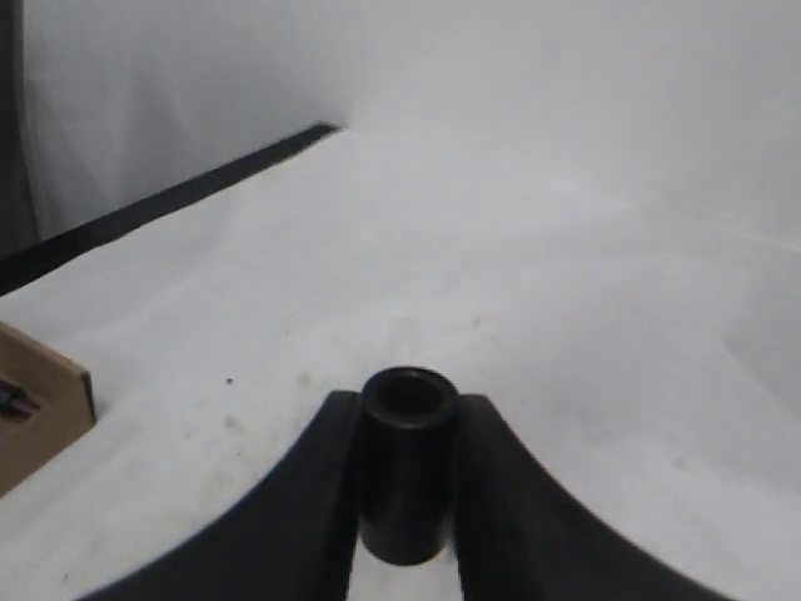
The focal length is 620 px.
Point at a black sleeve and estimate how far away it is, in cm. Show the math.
Pixel: (408, 468)
Opposite edges: (394, 565), (413, 367)
Size in pixels = √((413 - 394)² + (565 - 367)²) = 199 px
True size ≈ 3.6 cm
Distance = focal length × true size / size in pixels = 620 × 3.6 / 199 = 11.2 cm
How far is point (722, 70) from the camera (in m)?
0.620
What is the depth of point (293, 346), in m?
0.447
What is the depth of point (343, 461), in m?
0.091
